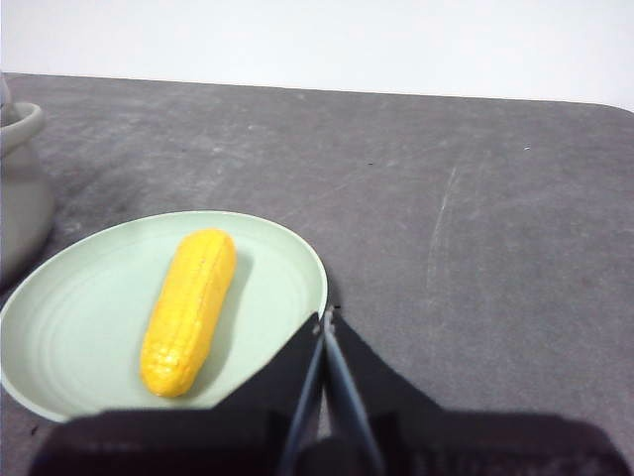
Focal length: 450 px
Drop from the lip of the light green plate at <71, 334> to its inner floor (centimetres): 2.1
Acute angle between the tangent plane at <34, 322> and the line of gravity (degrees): 44
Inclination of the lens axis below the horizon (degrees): 34
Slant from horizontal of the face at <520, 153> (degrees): 0
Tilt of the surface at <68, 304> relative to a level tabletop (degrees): 19
